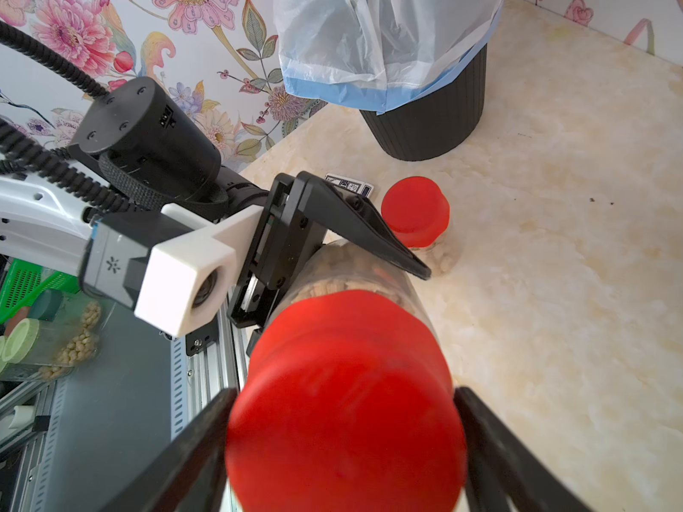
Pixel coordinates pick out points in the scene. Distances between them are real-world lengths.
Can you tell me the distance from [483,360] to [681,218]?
0.25m

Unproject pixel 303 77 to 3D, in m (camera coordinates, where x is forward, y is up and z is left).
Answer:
(0.329, 0.195, 0.045)

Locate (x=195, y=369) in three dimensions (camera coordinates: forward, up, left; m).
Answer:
(0.522, -0.189, 0.262)

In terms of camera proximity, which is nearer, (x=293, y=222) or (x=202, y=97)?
(x=293, y=222)

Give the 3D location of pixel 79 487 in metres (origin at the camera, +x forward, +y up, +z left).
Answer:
(0.541, -0.395, 0.478)

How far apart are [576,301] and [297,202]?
0.33m

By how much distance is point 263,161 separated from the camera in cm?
67.7

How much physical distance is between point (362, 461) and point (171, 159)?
17.3cm

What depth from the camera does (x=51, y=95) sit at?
20.53 inches

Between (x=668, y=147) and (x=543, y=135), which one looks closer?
(x=668, y=147)

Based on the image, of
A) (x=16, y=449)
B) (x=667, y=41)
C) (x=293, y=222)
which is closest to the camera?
(x=293, y=222)

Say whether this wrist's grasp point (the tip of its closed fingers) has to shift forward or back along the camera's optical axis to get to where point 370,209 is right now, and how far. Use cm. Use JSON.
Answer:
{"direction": "forward", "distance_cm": 8.1}

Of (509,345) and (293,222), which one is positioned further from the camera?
(509,345)

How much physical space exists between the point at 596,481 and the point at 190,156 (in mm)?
413

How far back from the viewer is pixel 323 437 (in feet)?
0.24

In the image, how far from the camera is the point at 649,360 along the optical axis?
272 mm

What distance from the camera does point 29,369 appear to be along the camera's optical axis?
619 millimetres

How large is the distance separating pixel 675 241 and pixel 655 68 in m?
0.23

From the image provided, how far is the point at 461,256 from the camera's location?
38.7 cm

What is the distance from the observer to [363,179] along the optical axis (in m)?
0.52

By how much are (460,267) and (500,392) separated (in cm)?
14.2

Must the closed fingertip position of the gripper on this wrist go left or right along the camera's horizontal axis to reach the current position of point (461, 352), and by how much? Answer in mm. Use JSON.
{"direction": "right", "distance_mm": 142}

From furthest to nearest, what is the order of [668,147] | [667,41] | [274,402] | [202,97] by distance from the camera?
[202,97], [667,41], [668,147], [274,402]

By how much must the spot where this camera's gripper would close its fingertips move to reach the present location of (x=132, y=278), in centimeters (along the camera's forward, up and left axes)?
(0.5, 4.0, 7.5)

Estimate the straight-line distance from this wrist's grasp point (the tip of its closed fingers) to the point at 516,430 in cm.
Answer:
29.3

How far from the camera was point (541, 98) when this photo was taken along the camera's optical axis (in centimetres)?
41.6

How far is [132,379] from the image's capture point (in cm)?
58.8
